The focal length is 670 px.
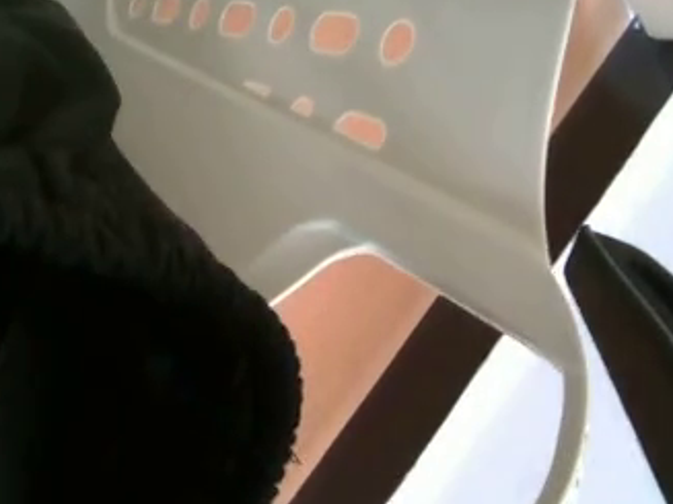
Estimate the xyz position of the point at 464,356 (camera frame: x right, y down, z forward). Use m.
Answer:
(0.127, 0.106, 0.675)

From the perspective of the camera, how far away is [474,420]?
636mm

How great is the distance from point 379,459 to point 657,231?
33.8cm

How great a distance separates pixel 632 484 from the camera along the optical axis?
0.526m

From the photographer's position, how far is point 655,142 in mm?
689

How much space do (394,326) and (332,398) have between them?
9.8 centimetres

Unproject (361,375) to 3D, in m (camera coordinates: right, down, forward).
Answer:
(0.026, 0.128, 0.687)

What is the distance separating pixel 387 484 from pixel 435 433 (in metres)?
0.068

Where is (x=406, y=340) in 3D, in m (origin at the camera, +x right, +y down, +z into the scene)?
(0.074, 0.094, 0.712)

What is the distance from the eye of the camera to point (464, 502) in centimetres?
59.5

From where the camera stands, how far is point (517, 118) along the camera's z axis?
204 millimetres

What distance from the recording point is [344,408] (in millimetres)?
688

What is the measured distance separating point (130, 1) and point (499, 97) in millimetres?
249

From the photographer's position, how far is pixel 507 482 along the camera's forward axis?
0.584m

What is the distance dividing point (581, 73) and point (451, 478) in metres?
0.452

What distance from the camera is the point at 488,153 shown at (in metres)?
0.207

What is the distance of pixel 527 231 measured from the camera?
194mm
